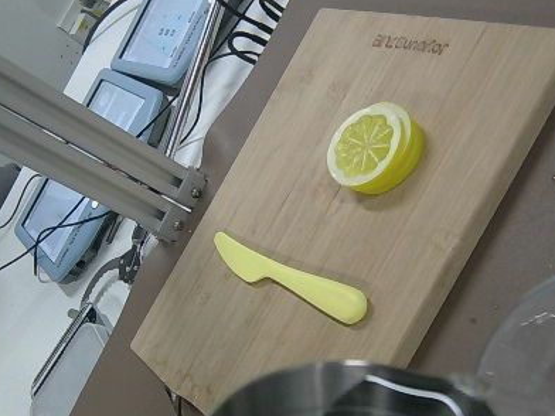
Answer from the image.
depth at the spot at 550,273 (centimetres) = 35
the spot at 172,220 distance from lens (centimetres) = 58
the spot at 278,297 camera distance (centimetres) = 45
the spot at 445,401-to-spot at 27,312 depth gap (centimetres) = 77
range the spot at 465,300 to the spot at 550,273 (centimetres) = 5
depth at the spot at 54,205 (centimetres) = 97
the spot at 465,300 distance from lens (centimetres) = 38
